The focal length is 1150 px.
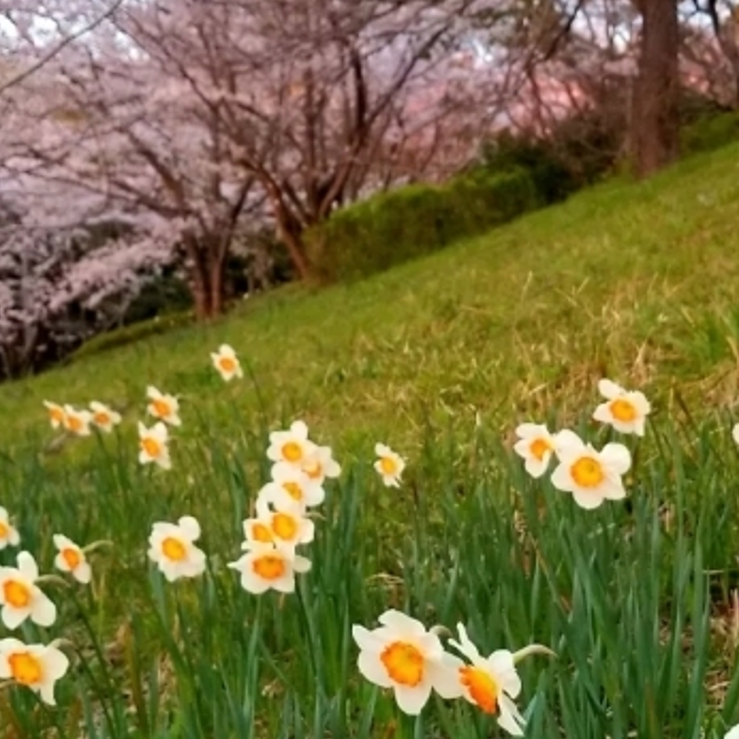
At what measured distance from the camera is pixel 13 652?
1372mm

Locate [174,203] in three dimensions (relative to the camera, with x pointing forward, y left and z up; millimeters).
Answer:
(17142, 2837, 2420)

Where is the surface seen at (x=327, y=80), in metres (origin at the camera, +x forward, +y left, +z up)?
(13.12, 0.46, 3.27)

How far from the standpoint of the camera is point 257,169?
14.5 m

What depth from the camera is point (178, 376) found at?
7143mm

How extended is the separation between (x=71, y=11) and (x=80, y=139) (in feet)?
5.25

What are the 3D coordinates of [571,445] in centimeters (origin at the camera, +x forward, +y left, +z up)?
(147, -26, -10)

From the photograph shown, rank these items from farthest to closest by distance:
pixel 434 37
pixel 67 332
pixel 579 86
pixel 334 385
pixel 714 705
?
pixel 67 332, pixel 579 86, pixel 434 37, pixel 334 385, pixel 714 705

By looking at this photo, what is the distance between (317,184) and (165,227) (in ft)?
12.2

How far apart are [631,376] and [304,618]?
1772mm

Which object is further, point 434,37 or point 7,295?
point 7,295

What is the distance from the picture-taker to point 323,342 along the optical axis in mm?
6869

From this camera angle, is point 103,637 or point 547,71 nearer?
point 103,637

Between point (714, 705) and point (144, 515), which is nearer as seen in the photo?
point (714, 705)

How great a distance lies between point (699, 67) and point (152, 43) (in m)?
12.7

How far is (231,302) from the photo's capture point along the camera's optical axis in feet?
62.7

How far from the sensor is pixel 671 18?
418 inches

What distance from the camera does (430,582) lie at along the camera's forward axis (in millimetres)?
1554

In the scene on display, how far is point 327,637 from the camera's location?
5.09 feet

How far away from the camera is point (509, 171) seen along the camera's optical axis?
572 inches

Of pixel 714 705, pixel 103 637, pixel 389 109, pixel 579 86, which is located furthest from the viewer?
pixel 579 86

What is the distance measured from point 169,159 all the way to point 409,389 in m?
13.5

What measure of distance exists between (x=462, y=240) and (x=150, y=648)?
1072 centimetres
